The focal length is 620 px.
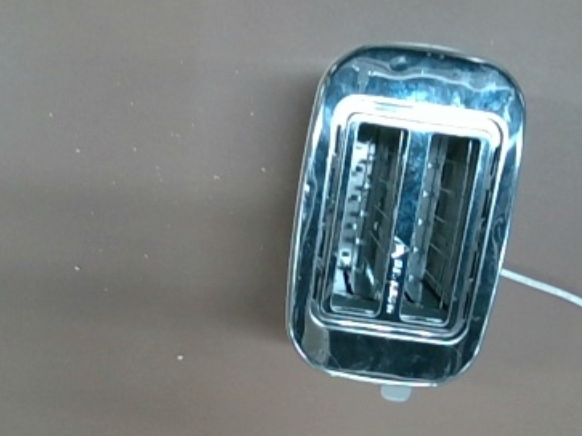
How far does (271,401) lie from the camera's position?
0.657 m

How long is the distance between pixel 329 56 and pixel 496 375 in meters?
0.371

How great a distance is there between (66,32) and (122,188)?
0.521 ft

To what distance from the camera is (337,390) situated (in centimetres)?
65.3

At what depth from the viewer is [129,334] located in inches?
25.70

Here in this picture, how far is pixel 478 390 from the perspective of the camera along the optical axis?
2.126 ft

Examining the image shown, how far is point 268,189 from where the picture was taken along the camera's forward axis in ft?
2.065

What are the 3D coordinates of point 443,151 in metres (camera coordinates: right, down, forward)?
(0.116, -0.050, 0.476)

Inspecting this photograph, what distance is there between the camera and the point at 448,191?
1.626ft

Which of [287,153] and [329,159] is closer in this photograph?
[329,159]

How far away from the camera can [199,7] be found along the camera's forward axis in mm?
611

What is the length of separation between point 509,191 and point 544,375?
29.5 centimetres

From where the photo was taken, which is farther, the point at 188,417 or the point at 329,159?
the point at 188,417

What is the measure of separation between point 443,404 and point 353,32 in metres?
0.394

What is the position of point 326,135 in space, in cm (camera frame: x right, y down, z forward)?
(2.5, -5.8, 44.3)

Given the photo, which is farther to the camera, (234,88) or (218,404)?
(218,404)

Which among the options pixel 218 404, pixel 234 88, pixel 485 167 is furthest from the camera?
pixel 218 404

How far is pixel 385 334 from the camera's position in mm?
458

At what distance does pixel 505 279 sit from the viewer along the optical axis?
632 mm

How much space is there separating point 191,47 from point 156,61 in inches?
1.48

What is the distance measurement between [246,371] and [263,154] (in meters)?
0.229

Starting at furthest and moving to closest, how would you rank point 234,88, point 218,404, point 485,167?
point 218,404
point 234,88
point 485,167

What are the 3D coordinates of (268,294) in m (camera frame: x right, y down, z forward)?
(-0.023, 0.080, 0.643)
